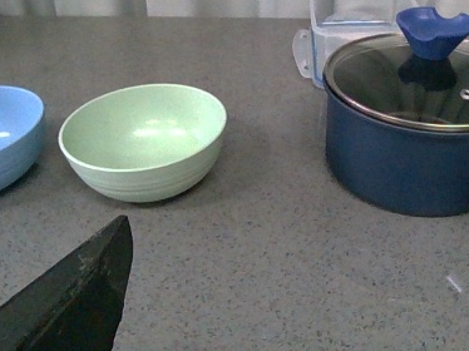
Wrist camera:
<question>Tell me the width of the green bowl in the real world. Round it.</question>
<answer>~13 cm</answer>
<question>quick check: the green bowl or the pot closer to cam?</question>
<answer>The pot</answer>
